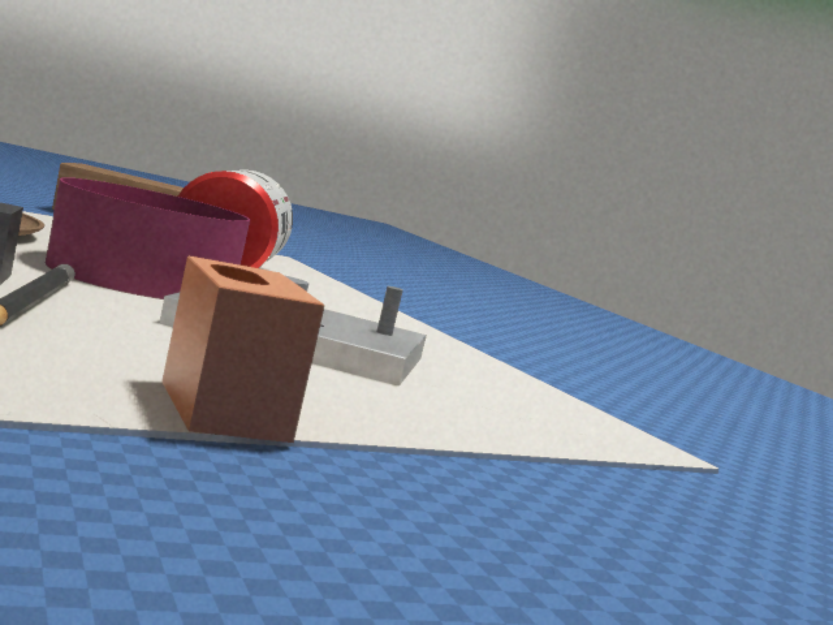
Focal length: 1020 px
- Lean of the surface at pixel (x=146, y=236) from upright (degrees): 1
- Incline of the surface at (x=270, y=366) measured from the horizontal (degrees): 90
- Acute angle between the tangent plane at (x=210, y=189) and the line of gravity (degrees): 0
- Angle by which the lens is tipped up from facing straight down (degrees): 82
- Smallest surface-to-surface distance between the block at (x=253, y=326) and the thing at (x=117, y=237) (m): 0.180
